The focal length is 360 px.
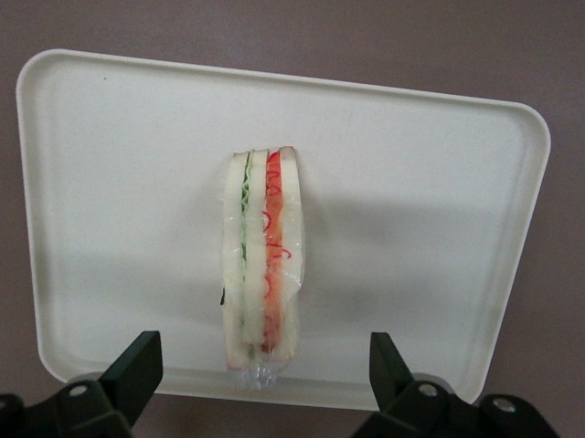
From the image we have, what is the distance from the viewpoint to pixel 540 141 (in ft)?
0.845

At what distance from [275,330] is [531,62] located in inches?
10.00

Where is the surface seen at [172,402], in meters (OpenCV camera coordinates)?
(-0.109, 0.160, 0.314)

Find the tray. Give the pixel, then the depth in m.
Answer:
(118, 182), 0.264 m

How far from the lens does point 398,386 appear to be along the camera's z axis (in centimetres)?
11.3

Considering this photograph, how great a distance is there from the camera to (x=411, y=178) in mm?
266

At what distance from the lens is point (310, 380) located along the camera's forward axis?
0.309 meters

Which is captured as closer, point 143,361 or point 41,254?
point 143,361

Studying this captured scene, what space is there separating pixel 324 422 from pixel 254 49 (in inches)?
12.42

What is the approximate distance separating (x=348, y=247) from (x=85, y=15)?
0.247m

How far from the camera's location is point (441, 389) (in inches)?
4.08

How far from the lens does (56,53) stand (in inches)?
9.42

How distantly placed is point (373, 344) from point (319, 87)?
0.182 metres

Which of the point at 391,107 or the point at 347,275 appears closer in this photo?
the point at 391,107

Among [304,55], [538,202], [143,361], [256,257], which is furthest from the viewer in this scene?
[538,202]

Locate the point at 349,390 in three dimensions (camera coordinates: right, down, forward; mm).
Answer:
(48, 147, 312)

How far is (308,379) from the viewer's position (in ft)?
1.012

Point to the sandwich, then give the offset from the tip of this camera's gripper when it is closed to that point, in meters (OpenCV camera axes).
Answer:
(262, 283), offset (-0.006, -0.018, 0.040)

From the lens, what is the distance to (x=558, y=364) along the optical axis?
12.13 inches
